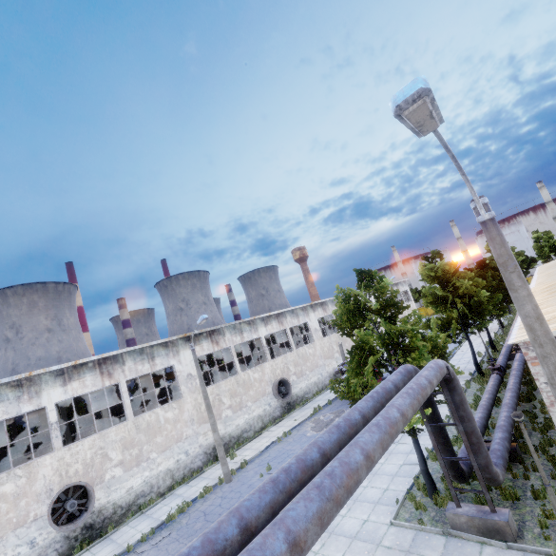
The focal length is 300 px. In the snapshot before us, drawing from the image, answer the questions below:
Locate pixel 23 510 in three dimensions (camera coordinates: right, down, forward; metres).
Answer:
(-13.16, 12.08, 15.34)

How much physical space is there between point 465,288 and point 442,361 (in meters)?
15.8

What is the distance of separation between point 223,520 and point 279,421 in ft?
83.1

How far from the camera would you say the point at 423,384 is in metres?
8.39

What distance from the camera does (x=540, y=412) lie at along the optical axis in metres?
15.3

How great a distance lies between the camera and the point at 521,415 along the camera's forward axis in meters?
9.15

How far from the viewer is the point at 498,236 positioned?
528 cm

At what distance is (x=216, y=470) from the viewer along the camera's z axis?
21.3 m

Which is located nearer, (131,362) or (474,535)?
(474,535)

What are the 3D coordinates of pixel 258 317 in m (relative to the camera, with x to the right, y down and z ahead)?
(-2.08, 4.23, 31.25)

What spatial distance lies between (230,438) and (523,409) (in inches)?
784

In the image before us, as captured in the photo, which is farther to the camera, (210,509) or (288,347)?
(288,347)

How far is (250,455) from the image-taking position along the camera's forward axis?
22044 millimetres

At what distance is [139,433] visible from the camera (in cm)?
2024

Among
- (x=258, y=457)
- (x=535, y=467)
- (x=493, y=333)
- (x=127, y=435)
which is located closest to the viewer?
(x=535, y=467)

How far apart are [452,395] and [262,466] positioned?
46.9 feet

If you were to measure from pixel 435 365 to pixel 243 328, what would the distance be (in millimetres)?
21910

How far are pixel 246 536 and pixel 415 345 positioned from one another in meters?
9.49

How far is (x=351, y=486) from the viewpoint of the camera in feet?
16.4

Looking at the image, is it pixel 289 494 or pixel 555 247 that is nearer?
pixel 289 494

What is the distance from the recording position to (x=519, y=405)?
1666 cm

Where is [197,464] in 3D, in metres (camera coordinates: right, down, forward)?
(-5.99, 13.84, 22.16)

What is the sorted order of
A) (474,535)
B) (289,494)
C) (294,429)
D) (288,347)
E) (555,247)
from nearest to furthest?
(289,494)
(474,535)
(294,429)
(288,347)
(555,247)
